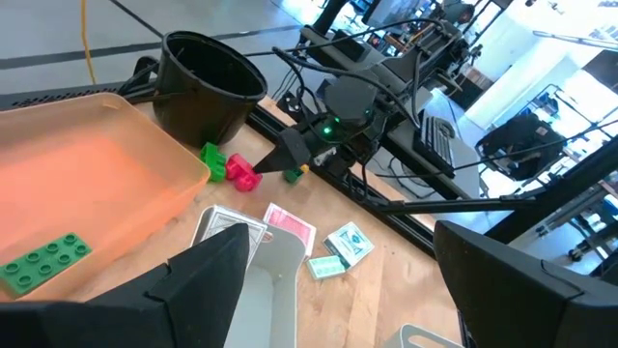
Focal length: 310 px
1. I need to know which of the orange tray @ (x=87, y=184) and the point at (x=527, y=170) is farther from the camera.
The point at (x=527, y=170) is deeper.
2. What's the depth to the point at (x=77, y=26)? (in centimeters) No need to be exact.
Roughly 204cm from the viewpoint.
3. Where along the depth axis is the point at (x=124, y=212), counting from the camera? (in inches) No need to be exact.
The depth is 15in.
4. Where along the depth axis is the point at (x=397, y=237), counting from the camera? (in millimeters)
About 690mm from the camera.
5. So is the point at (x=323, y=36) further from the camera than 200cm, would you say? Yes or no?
No.
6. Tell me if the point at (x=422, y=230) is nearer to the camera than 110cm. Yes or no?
Yes.
